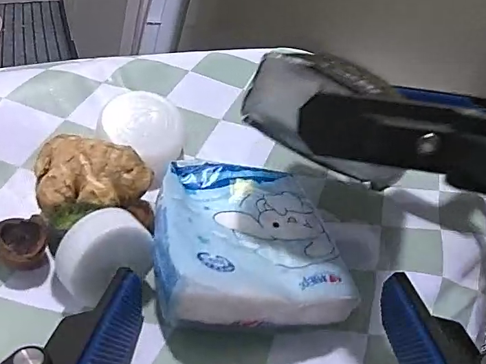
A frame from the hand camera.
Q1. Looking at this photo, which side of the white cup holds the light blue tissue pack, left or right?
A1. right

Q2. If the length of the light blue tissue pack is found by multiplying the length of the walnut shell by some factor, would a factor smaller than 1 be wrong?
A2. yes

Q3. Which one, the walnut shell or the light blue tissue pack, is not the rightmost of the two?
A3. the walnut shell

Q4. If the picture were reflected across its vertical centre line, is the walnut shell then to the left or right of the white cup?
A4. right

Q5. Is a small cleared corner of the counter enough for the walnut shell if it's enough for the light blue tissue pack?
A5. yes

Q6. If someone said the white cup is nearer the camera than the light blue tissue pack, would they be wrong or right?
A6. wrong

